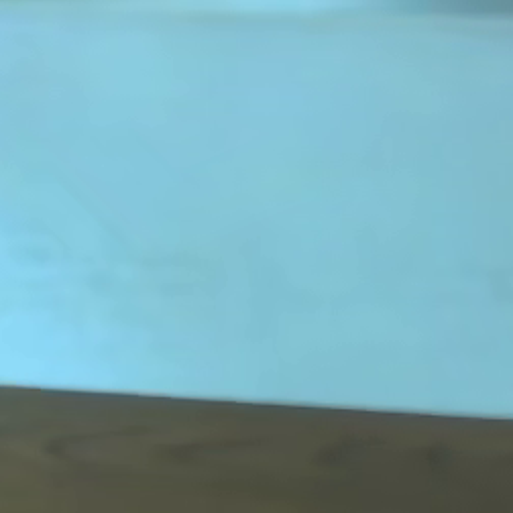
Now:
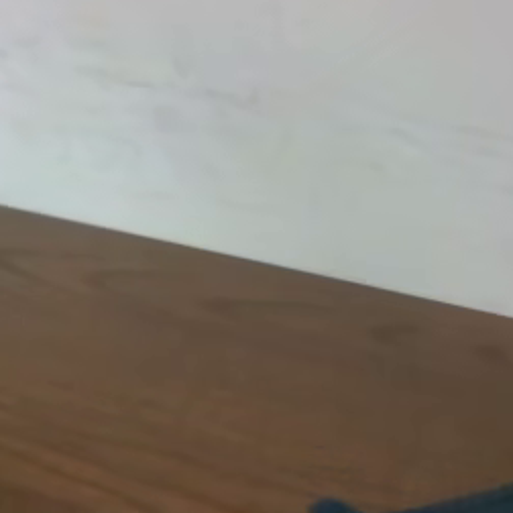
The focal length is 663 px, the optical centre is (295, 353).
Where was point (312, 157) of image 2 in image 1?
[243, 300]
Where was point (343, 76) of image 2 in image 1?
[259, 228]
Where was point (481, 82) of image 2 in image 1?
[382, 217]
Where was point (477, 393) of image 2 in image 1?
[425, 504]
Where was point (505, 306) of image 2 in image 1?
[444, 405]
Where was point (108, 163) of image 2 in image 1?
[56, 331]
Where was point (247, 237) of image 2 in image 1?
[195, 378]
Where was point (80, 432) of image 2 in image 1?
out of view
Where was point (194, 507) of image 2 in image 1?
out of view
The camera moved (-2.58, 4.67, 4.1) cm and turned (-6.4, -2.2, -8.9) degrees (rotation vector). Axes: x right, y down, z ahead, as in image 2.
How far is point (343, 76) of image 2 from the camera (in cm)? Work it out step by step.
Match in image 1: (259, 228)
Lens distortion: small
Corrected for the turn = (259, 228) rotated by (6.4, 2.2, 8.9) degrees = (310, 148)
Disparity in y = 148 − 76 = 72 px
Pixels from centre = 148 − 353 = -205 px
Depth = (focal length × move down − pixels from centre × move ahead) / disparity = (663 × 4.67 − (-205) × 4.1) / 72 = (3096.21 − (-840.5)) / 72 = 3936.71 / 72 = 54.7 cm
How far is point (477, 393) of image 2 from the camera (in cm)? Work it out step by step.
Match in image 1: (425, 504)
Lens distortion: small
Corrected for the turn = (425, 504) rotated by (6.4, 2.2, 8.9) degrees = (430, 449)
Disparity in y = 449 − 393 = 56 px
Pixels from centre = 449 − 353 = 96 px
Depth = (focal length × move down − pixels from centre × move ahead) / disparity = (663 × 4.67 − 96 × 4.1) / 56 = (3096.21 − 393.6) / 56 = 2702.61 / 56 = 48.3 cm
